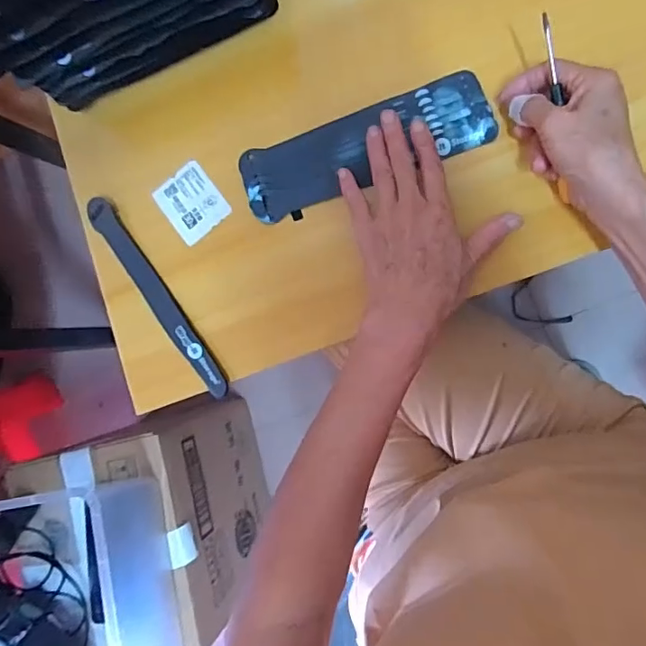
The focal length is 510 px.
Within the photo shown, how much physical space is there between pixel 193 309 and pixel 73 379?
808 millimetres

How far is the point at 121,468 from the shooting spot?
0.712 meters

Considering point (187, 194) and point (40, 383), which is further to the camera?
point (40, 383)

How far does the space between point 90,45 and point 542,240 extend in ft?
1.246

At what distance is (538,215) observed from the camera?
39.0cm

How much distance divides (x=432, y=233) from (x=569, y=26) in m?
0.281

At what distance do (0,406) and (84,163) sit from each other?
2.215 feet

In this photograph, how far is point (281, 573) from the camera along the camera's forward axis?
307 mm

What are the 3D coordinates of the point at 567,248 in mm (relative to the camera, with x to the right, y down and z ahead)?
(191, -60, 382)

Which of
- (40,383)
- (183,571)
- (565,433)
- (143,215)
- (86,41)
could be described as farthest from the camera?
(40,383)

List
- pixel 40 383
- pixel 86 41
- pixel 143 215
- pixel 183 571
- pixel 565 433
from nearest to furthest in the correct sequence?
pixel 86 41 < pixel 565 433 < pixel 143 215 < pixel 183 571 < pixel 40 383

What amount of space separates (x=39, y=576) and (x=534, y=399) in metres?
0.689

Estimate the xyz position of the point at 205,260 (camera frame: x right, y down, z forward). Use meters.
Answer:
(-0.097, -0.055, 0.435)

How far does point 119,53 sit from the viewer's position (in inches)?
16.13

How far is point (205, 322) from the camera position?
16.96 inches

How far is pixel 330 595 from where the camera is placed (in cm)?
32.5

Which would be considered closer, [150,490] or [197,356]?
[197,356]

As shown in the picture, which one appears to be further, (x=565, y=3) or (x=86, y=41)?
(x=565, y=3)

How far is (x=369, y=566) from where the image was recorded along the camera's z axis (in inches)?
18.09

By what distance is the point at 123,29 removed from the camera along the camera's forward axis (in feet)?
1.266

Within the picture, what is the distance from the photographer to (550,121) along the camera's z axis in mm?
308

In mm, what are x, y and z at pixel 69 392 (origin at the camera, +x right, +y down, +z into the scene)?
(-515, 135, 1117)

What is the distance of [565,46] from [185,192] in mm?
377
